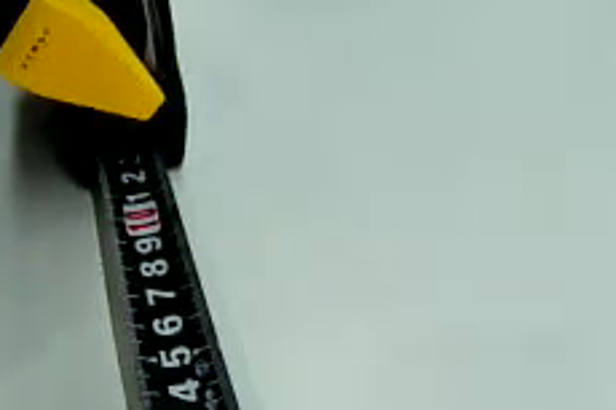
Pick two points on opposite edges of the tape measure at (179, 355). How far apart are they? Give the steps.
Real size ≈ 2.5 cm
Endpoints: (123, 373), (217, 343)
Size in pixels = √((217 - 123)² + (373 - 343)²) = 99 px
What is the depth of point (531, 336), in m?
0.155
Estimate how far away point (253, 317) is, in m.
0.165
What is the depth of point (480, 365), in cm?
15.0
